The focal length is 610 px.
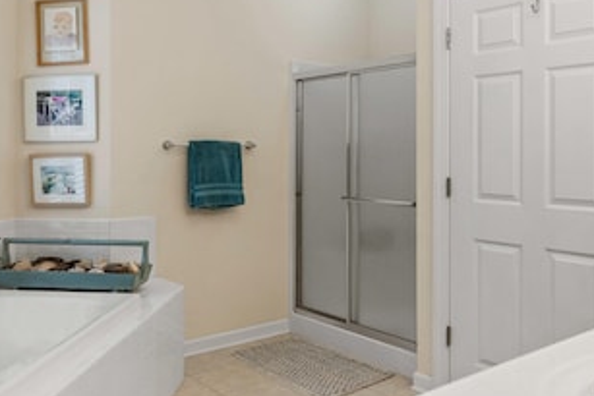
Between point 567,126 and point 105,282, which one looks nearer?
point 567,126

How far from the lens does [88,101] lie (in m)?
3.07

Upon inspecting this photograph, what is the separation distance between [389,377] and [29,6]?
2717 mm

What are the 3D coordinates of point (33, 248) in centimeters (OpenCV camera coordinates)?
(-138, 26, 315)

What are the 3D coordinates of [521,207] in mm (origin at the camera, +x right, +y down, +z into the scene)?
(918, 30, 2586)

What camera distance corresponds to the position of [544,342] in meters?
2.60

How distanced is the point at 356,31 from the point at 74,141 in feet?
7.05

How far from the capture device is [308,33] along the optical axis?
3972 mm

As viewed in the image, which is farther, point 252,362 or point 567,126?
point 252,362

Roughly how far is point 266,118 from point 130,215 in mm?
1075

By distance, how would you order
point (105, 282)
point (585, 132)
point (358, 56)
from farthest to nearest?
point (358, 56)
point (105, 282)
point (585, 132)

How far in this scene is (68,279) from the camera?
2.86m

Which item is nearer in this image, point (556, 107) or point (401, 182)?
point (556, 107)

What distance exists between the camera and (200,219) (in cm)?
354

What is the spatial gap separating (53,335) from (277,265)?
1.56 m

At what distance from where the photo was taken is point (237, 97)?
3.64 meters

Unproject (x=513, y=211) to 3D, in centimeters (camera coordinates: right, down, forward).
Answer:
(89, 5, 261)

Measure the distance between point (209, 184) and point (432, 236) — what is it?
1.27 meters

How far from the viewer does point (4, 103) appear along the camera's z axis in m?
3.04

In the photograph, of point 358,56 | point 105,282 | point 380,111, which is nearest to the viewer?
point 105,282

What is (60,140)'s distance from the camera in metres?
3.11

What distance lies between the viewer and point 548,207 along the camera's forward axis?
8.22 feet

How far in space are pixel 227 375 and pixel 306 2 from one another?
7.73 feet
